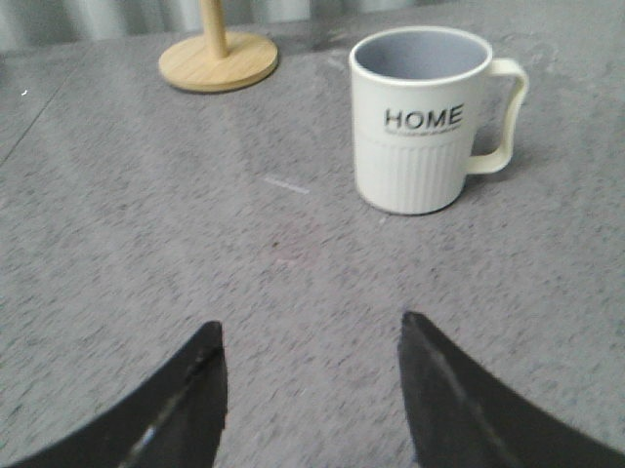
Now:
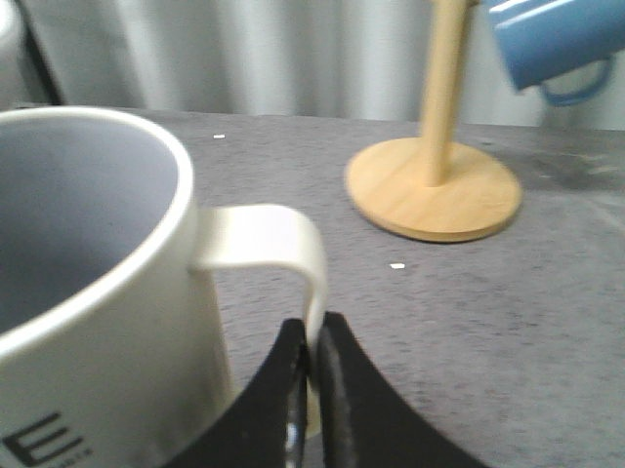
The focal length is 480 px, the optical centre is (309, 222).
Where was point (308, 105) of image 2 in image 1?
[139, 28]
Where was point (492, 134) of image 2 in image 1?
[273, 27]
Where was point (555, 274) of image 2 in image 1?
[290, 95]
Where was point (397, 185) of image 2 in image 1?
[194, 63]
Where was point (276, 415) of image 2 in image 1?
on the gripper
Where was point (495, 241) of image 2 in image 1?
[259, 85]
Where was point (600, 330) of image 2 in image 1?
[307, 115]
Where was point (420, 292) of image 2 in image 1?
[205, 118]
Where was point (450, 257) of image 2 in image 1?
[228, 98]
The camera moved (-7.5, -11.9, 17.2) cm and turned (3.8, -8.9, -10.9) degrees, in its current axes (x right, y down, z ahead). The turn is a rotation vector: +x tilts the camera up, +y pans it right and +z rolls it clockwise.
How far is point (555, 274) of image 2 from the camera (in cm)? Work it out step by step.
Match in image 1: (290, 95)
Lens distortion: small
Corrected for the turn = (290, 95) rotated by (-3.8, 8.9, 10.9) degrees = (385, 133)
Shift in x = 385 - 555 = -170 px
Pixels from centre = 385 - 309 = 76 px
Depth = (focal length * move right - pixels from centre * move ahead) / shift = (480 * (-7.5) - 76 * 17.2) / (-170) = (-3600 - 1307.2) / (-170) = -4907.2 / (-170) = 28.9 cm
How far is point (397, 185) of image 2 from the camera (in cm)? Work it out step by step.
Match in image 1: (194, 63)
Lens distortion: small
Corrected for the turn = (194, 63) rotated by (-3.8, 8.9, 10.9) degrees = (299, 89)
Shift in x = 299 - 397 = -98 px
Pixels from centre = 299 - 309 = -10 px
Depth = (focal length * move right - pixels from centre * move ahead) / shift = (480 * (-7.5) - (-10) * 17.2) / (-98) = (-3600 - (-172)) / (-98) = -3428 / (-98) = 35.0 cm
